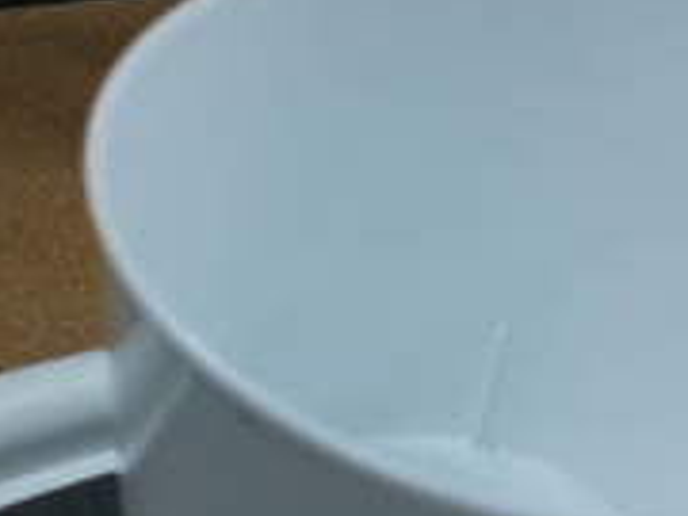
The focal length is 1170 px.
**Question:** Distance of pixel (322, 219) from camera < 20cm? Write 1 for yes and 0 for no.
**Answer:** 1

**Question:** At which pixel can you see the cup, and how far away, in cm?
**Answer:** (483, 254), 13cm

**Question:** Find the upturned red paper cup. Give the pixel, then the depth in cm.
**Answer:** I can't answer that: there isn't an upturned red paper cup in the photo.

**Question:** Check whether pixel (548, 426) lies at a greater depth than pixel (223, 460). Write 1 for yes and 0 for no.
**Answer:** 1

